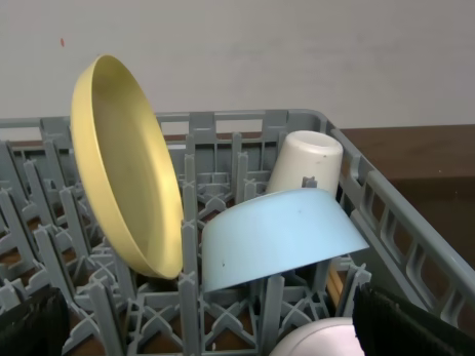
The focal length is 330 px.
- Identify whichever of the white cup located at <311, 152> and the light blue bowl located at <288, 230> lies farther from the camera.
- The white cup.
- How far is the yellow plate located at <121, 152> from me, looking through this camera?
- 29.2 centimetres.
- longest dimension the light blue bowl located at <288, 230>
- 9.6 centimetres.
